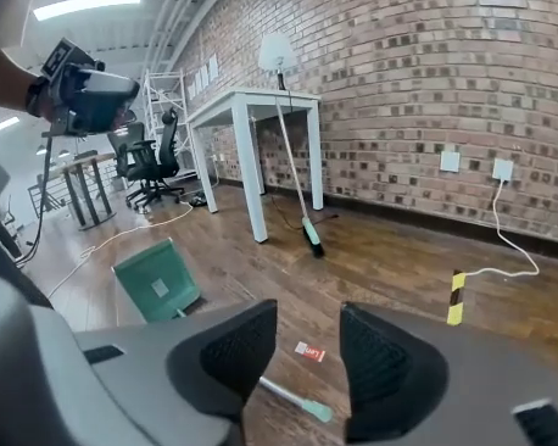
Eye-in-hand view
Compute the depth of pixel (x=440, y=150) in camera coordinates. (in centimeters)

59.4 centimeters

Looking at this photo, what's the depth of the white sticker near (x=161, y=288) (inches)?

24.5 inches

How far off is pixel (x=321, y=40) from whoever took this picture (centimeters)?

77.3 centimeters

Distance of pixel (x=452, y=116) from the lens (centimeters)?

49.1 centimeters

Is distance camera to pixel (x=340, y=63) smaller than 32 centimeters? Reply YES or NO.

NO

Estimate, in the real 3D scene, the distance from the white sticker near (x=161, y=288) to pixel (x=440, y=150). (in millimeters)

1294 millimeters

